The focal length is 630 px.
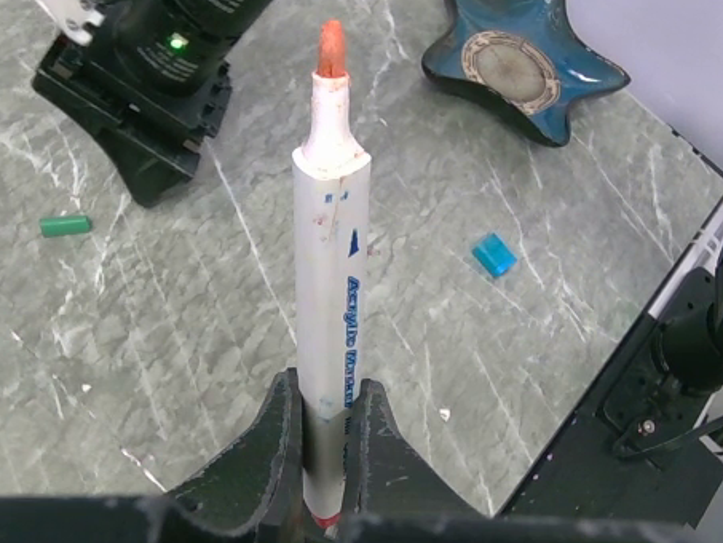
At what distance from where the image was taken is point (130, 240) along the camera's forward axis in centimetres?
44.6

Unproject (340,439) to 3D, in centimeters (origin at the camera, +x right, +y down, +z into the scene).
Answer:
(-0.3, 2.8, 10.1)

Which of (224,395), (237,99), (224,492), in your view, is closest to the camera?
(224,492)

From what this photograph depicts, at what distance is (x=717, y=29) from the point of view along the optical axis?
0.635 m

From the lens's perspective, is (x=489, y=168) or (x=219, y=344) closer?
(x=219, y=344)

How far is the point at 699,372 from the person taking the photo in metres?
0.478

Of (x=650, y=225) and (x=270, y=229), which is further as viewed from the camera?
(x=650, y=225)

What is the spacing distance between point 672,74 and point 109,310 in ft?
2.040

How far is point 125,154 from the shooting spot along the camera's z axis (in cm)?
40.5

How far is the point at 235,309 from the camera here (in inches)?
17.46

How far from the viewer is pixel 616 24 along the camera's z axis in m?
0.695

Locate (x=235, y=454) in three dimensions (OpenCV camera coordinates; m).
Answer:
(-0.019, 0.028, 0.095)

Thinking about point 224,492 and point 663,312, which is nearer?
point 224,492

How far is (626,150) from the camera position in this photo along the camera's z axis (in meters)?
0.634

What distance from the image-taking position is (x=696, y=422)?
0.497m

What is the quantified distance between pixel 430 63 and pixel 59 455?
1.407 ft

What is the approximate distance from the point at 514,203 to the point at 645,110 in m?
0.227

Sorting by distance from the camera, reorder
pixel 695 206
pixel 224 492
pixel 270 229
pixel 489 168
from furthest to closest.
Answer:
pixel 695 206
pixel 489 168
pixel 270 229
pixel 224 492

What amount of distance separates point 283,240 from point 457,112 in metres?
0.223

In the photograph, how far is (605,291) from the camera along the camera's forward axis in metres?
0.543

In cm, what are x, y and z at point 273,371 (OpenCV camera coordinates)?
(-6.1, 6.9, 42.9)

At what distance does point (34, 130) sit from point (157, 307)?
167 mm

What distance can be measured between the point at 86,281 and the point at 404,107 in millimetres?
312
